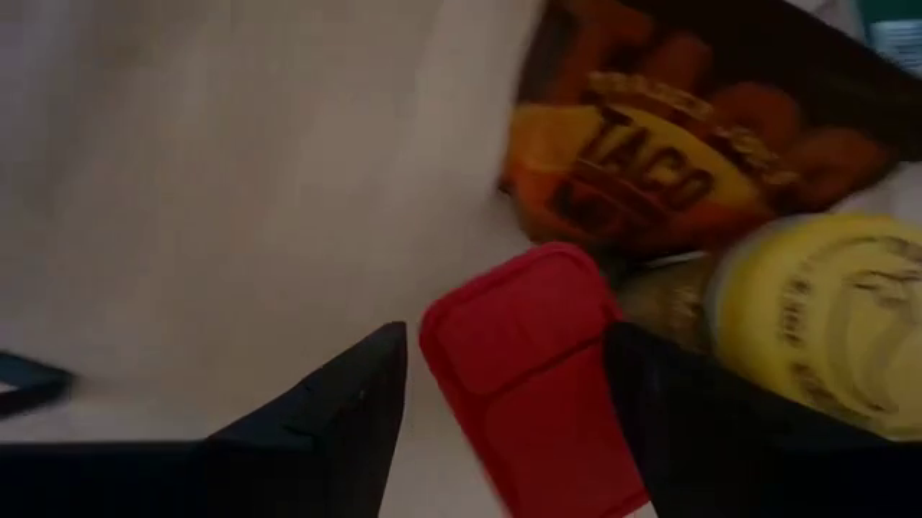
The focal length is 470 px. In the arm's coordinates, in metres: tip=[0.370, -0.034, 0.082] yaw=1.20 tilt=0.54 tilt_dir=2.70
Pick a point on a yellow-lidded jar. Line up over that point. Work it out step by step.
Yellow-lidded jar: at (814, 288)
Where the gripper would land: (507, 344)
Error right in the image ≈ 0.053 m
Error up in the image ≈ 0.010 m
Image right, in the arm's axes = (cos(yaw), sin(yaw)) = (cos(1.20), sin(1.20)) = (0.362, 0.932)
Image up, in the arm's axes = (-sin(yaw), cos(yaw)) = (-0.932, 0.362)
Move = error right × image right + error up × image up = 0.053 × (0.362, 0.932) + 0.010 × (-0.932, 0.362) = (0.010, 0.053) m
New position = tip + move = (0.370, -0.034) + (0.010, 0.053) = (0.380, 0.019) m
Length of the move = √(0.010² + 0.053²) = 0.054 m
Lined up already (within 0.02 m)? 0.054 ≥ 0.02, so no
